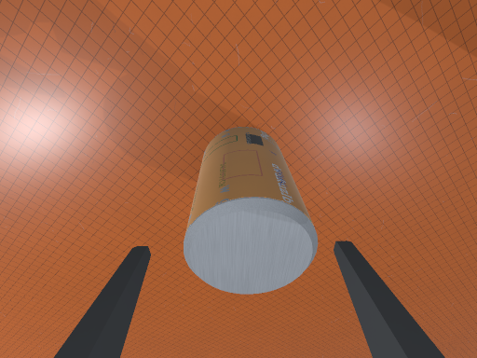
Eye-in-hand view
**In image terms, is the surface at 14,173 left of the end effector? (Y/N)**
Y

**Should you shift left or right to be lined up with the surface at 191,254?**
left

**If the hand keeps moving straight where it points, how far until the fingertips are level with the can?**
0.4 inches

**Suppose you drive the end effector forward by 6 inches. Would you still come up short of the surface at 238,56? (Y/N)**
N

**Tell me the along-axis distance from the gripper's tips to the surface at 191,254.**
0.4 inches

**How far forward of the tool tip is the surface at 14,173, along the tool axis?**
4.6 inches

